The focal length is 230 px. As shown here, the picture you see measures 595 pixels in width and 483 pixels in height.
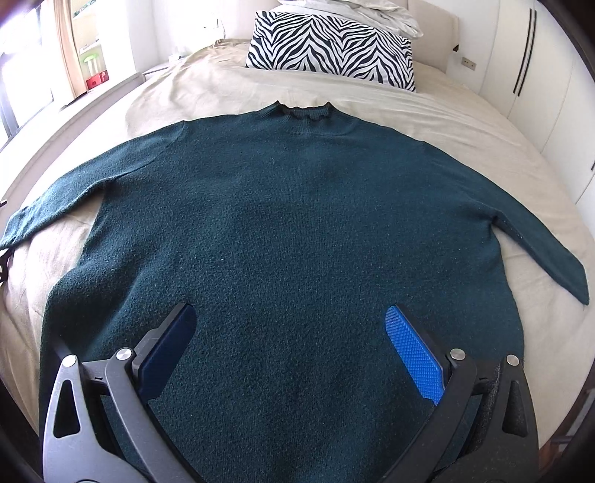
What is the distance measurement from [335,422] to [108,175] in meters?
0.391

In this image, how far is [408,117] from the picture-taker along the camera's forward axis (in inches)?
16.08

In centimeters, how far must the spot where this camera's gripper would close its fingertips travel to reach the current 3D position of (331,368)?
5.9

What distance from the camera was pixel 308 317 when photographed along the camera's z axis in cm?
16.1

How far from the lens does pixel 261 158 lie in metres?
0.272

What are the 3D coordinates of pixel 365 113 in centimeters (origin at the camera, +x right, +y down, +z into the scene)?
(14.8, -25.4, 39.1)

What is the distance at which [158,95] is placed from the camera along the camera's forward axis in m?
0.458

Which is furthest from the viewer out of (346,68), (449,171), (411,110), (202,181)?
(346,68)

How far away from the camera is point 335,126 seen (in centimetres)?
33.0

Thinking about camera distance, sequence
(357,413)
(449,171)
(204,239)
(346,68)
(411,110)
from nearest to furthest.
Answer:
(357,413)
(204,239)
(449,171)
(411,110)
(346,68)

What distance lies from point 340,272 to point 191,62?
1.107 metres

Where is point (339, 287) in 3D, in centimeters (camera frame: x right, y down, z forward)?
(3.8, 3.6, 17.6)

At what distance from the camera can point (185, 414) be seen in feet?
0.365

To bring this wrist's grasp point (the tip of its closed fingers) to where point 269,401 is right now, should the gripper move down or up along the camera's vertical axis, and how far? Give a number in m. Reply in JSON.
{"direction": "down", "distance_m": 0.067}

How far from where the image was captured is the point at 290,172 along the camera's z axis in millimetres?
257

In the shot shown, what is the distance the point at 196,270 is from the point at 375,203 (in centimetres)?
18.8

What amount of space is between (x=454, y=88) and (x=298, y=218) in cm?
123.1

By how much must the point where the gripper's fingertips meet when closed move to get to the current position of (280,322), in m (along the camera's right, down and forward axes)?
(-0.009, 0.021, 0.027)

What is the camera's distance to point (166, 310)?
0.502 feet

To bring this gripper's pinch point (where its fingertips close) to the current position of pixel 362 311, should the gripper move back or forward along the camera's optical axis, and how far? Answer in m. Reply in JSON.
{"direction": "forward", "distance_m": 0.035}

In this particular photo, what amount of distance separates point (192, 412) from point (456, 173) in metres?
0.431

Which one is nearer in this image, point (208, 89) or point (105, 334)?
point (105, 334)

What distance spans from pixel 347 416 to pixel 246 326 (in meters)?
0.096

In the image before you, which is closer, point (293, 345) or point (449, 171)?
point (293, 345)

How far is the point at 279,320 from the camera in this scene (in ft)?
0.517

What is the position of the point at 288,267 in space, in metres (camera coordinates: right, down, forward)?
(-0.002, 0.021, 0.185)

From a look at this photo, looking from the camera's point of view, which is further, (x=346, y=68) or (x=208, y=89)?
(x=346, y=68)
